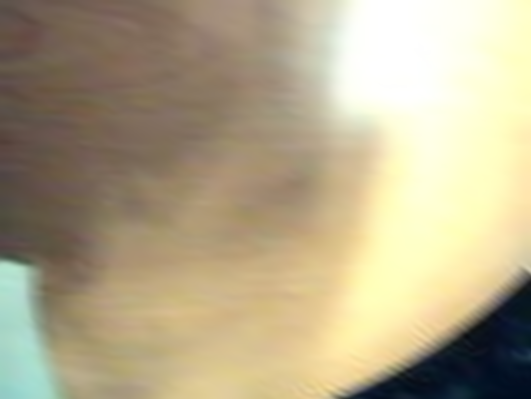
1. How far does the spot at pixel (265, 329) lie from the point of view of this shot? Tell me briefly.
16.6 cm, roughly.
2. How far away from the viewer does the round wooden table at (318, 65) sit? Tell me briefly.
Somewhere near 8.4 cm.
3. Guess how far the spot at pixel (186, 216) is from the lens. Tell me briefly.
Roughly 10.6 cm.
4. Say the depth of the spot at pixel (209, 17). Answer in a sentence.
Its depth is about 6.8 cm.
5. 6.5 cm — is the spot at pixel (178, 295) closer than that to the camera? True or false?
False
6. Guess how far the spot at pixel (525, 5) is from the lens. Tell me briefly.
About 9.1 cm.
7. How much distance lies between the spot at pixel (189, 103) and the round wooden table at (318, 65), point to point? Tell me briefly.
~4.3 cm
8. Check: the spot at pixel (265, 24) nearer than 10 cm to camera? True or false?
True
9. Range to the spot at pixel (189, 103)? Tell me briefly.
8.2 cm, roughly.
